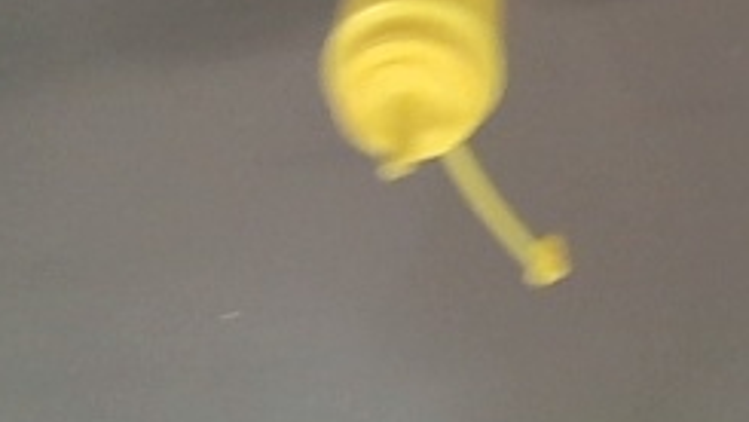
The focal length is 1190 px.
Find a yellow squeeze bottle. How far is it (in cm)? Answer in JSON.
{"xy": [414, 56], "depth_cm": 31.2}
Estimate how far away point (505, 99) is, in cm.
48.5
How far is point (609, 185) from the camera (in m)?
0.506
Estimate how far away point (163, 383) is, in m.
0.584
